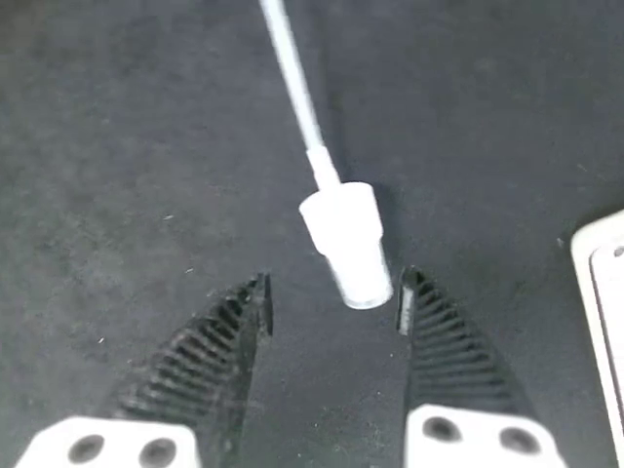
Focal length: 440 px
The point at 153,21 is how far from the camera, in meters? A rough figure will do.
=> Around 0.14 meters.
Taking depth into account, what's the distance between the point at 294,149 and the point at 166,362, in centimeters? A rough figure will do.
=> Around 9 centimeters.
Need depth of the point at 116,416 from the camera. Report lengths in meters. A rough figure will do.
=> Around 0.08 meters.
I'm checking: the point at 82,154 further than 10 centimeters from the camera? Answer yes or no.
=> Yes.
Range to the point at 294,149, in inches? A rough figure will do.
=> Around 6 inches.
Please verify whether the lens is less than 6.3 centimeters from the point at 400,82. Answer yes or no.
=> No.
